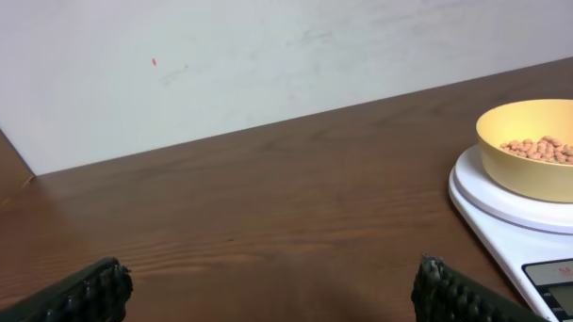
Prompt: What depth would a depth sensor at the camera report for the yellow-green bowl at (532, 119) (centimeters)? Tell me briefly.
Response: I'd say 30.4 centimeters.

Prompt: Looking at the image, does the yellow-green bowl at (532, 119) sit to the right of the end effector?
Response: Yes

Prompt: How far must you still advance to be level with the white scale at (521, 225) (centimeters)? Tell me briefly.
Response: About 13.7 centimeters, forward only.

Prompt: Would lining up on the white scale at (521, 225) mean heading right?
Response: Yes

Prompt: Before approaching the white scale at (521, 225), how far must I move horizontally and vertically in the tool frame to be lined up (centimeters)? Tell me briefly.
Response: Shift 20.8 centimeters to the right and 8.1 centimeters down.

